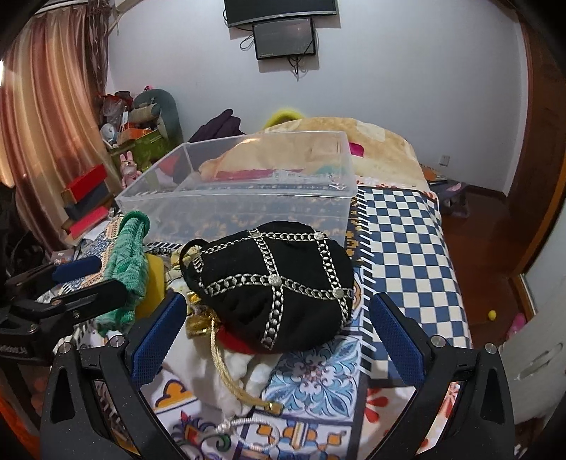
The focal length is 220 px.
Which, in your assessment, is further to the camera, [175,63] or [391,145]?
[175,63]

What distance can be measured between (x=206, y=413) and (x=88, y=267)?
0.172 meters

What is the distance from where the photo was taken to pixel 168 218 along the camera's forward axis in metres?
0.212

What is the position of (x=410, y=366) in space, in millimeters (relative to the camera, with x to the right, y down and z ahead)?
(53, 52, 63)

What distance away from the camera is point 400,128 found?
4.150 ft

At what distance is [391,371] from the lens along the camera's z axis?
0.116 metres

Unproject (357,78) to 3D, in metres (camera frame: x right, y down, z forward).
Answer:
(0.542, -1.047, 1.120)

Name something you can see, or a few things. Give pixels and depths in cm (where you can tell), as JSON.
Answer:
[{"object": "gold cord", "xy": [226, 377]}, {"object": "black cap", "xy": [276, 283], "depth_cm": 12.2}, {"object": "green glove", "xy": [129, 269], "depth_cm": 13.0}]

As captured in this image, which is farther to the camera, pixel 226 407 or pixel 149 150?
pixel 149 150

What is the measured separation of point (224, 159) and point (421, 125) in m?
1.594

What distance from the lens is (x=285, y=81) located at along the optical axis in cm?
124.5

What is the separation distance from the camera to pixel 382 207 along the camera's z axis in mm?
247

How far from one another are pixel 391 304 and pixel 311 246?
7.9 cm

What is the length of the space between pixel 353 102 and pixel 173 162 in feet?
4.655

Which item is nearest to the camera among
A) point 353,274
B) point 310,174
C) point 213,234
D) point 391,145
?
point 353,274

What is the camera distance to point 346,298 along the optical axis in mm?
139

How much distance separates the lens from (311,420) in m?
0.102

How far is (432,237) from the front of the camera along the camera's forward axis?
7.74 inches
